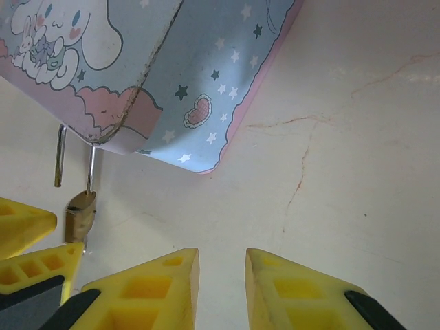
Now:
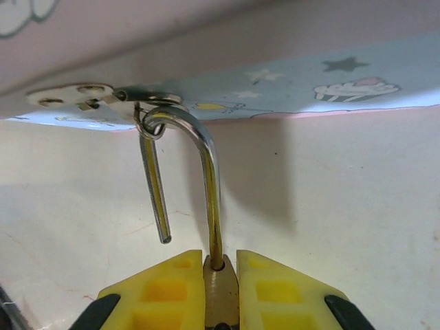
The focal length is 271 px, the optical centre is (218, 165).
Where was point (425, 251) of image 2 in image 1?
[280, 241]
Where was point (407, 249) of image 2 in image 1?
[272, 240]
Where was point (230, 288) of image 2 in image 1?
moved
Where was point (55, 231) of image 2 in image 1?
hidden
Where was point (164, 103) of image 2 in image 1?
moved
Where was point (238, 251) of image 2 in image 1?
on the gripper
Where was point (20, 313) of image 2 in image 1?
out of view
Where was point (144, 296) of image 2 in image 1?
on the gripper
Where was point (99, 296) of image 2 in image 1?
on the gripper
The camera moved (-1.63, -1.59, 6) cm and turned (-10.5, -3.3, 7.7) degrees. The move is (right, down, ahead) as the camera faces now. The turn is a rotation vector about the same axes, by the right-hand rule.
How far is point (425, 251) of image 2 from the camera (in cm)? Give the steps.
Same point in image 1: (280, 241)
Lens distortion: small
With the camera's turn undone = (280, 241) rotated by (10.5, 3.3, -7.7) degrees = (301, 181)
Shift in x = 301 - 425 = -124 px
Pixels from centre = 301 - 218 = 83 px
Depth = (focal length × move right - pixels from centre × move ahead) / shift = (271 × (-1.63) - 83 × 6) / (-124) = (-441.73 - 498) / (-124) = -939.73 / (-124) = 7.6 cm
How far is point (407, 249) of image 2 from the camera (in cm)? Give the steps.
Same point in image 1: (272, 240)
Lens distortion: small
With the camera's turn undone = (272, 240) rotated by (10.5, 3.3, -7.7) degrees = (293, 181)
Shift in x = 293 - 407 = -114 px
Pixels from centre = 293 - 218 = 75 px
Depth = (focal length × move right - pixels from centre × move ahead) / shift = (271 × (-1.63) - 75 × 6) / (-114) = (-441.73 - 450) / (-114) = -891.73 / (-114) = 7.8 cm
